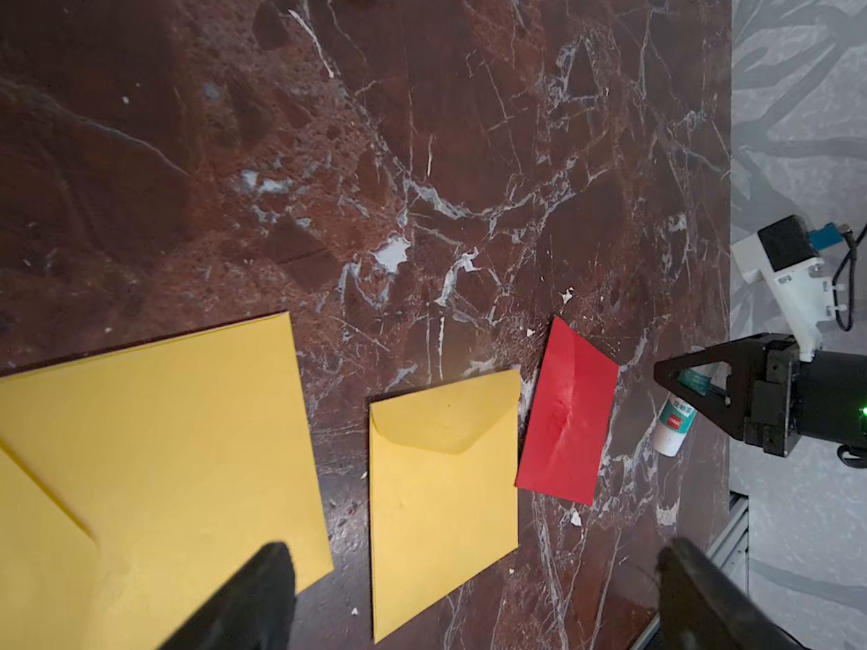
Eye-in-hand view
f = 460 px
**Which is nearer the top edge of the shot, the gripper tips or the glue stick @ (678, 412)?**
The glue stick @ (678, 412)

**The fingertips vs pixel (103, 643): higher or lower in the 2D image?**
Higher

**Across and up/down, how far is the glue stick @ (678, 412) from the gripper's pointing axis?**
Right 17.7 cm, down 17.4 cm

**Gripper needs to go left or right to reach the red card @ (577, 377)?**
Right

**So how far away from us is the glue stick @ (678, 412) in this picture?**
40.3 cm

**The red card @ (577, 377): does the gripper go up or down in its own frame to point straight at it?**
Down

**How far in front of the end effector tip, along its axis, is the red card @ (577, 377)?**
22.4 cm

